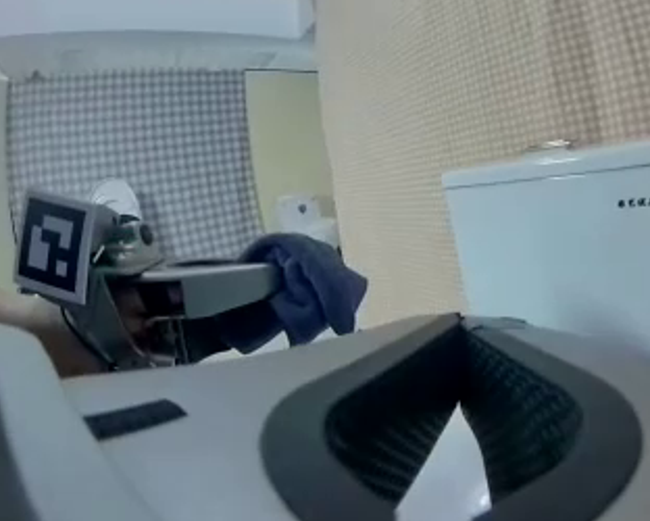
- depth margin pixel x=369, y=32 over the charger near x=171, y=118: no charger in view
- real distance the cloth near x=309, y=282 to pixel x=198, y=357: 4.3 inches
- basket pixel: not visible
